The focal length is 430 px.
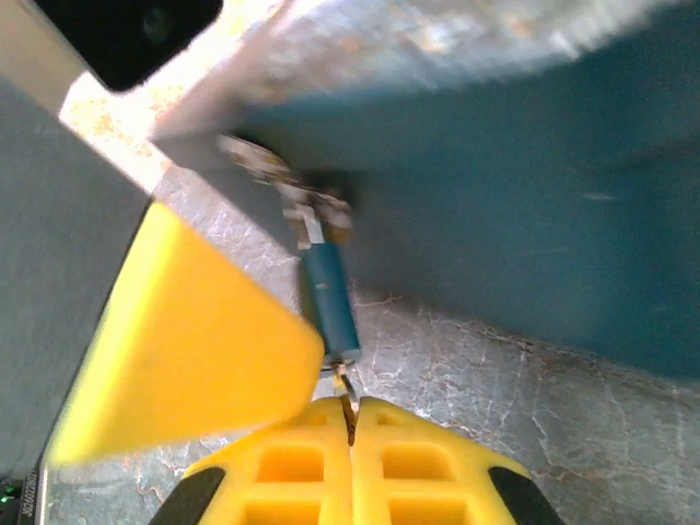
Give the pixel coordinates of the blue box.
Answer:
(492, 164)

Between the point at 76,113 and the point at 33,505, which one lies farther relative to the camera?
the point at 76,113

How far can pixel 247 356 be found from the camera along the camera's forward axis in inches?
2.59

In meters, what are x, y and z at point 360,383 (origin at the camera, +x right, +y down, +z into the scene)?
(0.002, 0.046, 0.159)

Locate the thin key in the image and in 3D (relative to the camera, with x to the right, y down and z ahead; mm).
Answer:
(348, 397), at (-1, 29, 89)

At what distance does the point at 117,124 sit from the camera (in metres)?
0.55

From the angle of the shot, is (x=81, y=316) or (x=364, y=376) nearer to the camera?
(x=81, y=316)

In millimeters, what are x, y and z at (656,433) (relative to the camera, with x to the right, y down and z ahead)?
(67, 39, 94)

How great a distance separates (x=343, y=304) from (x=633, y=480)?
0.07m

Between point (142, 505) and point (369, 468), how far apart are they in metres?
0.21

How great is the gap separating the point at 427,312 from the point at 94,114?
1.818ft

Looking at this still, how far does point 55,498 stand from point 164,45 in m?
0.34

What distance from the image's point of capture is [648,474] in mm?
92

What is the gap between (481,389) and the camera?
4.96 inches

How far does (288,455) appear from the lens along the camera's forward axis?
73mm

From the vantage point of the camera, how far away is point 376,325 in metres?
0.17

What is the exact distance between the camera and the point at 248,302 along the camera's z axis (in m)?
0.07

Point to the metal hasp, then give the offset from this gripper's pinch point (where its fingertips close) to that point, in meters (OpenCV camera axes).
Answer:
(308,213), offset (-0.010, -0.045, -0.004)

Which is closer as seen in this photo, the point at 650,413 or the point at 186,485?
the point at 186,485

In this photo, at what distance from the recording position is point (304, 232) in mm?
89

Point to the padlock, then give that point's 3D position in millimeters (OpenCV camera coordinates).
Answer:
(329, 296), at (-5, 8, 87)
